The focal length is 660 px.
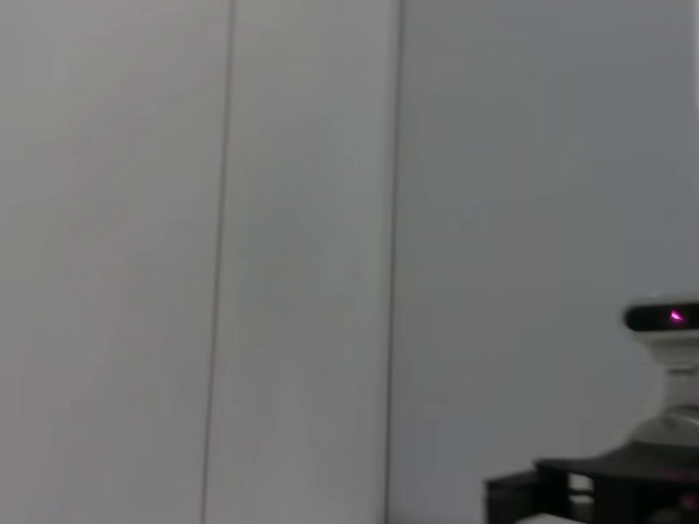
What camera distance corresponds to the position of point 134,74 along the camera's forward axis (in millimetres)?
538

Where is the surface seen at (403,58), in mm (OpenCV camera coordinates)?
(92, -309, 999)

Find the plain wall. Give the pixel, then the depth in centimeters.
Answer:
(307, 218), 76.5 centimeters

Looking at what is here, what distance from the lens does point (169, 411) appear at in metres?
0.57

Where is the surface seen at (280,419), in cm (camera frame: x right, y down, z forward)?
(-6.6, 16.6, 71.0)

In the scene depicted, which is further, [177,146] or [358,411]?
[358,411]

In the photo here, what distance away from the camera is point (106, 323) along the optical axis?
511 mm

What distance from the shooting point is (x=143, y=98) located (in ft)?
1.79

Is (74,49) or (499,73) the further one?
(499,73)

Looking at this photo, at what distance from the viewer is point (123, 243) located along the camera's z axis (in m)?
0.53

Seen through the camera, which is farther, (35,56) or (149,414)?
(149,414)

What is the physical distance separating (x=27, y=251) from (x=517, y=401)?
640 millimetres

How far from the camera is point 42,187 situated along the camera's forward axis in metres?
0.46

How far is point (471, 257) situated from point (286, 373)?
33.7 cm

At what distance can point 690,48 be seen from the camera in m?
0.81

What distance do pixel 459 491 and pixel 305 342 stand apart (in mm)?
331

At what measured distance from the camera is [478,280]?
2.998ft

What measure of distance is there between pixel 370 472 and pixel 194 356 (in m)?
0.40
